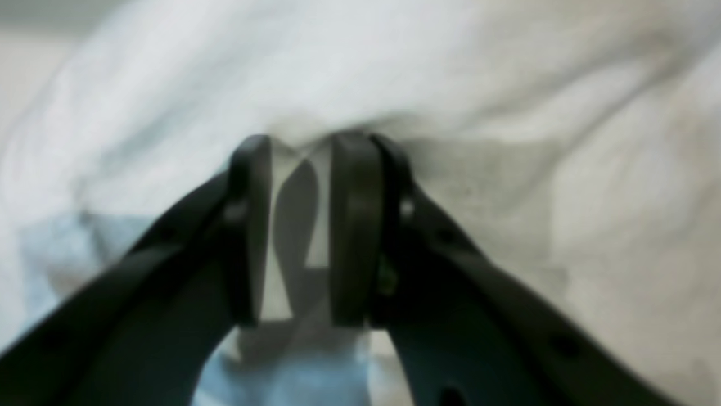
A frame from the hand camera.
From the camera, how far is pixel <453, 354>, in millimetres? ~80 millimetres
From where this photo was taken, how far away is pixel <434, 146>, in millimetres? ~125 millimetres
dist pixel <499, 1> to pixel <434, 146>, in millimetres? ~43 millimetres
